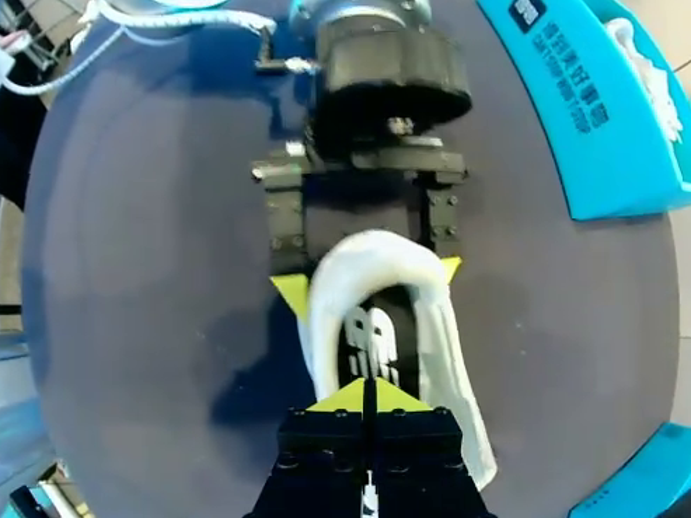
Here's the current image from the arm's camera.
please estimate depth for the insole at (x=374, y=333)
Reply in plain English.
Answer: The estimated depth of the insole at (x=374, y=333) from the camera is 17.6cm.
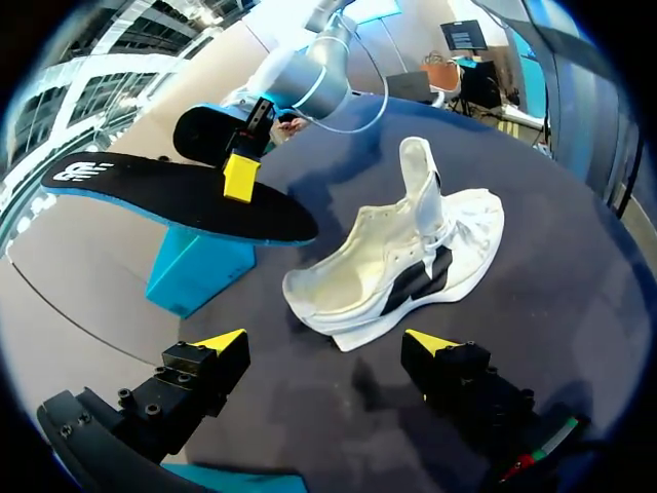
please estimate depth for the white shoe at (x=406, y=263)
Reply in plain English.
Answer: The estimated depth of the white shoe at (x=406, y=263) from the camera is 18.4cm.
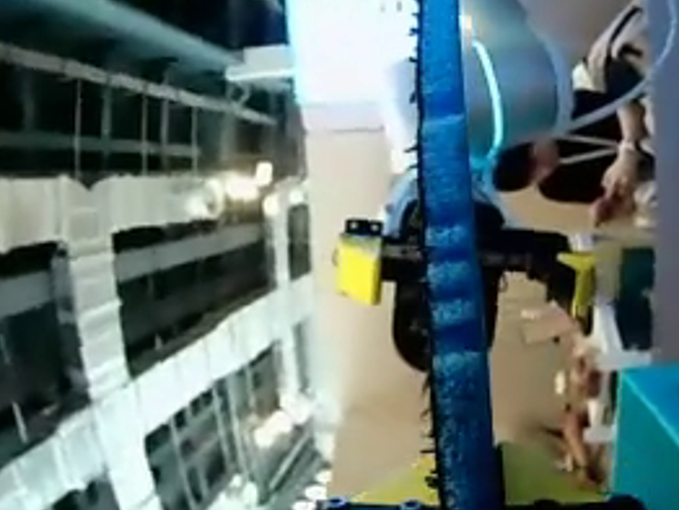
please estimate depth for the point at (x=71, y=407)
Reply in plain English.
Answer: The estimated depth of the point at (x=71, y=407) from the camera is 395.5cm.
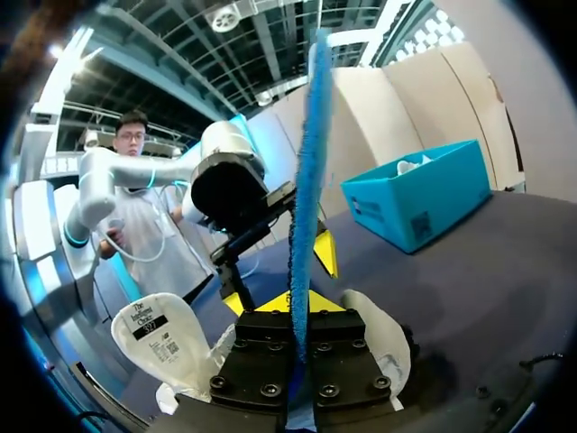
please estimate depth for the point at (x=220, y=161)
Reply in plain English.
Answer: The estimated depth of the point at (x=220, y=161) from the camera is 16.1cm.
